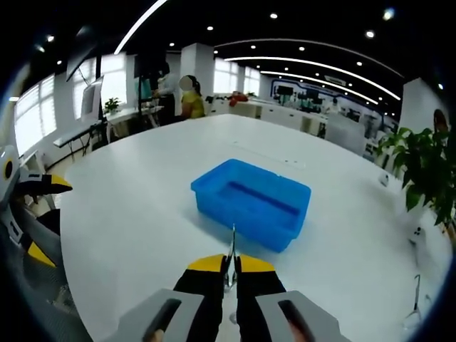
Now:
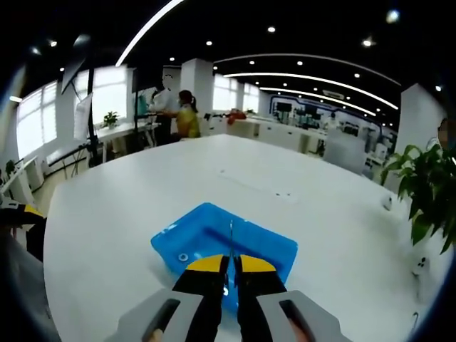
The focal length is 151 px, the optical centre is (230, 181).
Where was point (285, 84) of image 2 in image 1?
[286, 68]
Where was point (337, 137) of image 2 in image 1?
[338, 122]
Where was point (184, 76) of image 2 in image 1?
[184, 61]
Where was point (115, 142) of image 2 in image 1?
[117, 126]
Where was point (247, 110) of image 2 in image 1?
[248, 93]
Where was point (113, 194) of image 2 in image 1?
[133, 163]
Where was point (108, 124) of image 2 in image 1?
[109, 110]
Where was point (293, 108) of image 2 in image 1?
[294, 92]
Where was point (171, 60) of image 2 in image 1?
[171, 46]
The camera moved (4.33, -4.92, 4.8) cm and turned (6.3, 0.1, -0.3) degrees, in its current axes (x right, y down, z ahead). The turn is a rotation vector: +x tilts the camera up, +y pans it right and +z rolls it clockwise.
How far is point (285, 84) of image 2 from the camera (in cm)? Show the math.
Match in image 1: (286, 68)
Lens distortion: too large to triangulate
Depth ≈ 473.2 cm
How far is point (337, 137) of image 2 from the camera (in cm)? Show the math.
Match in image 1: (338, 122)
Lens distortion: too large to triangulate
Depth ≈ 117.5 cm
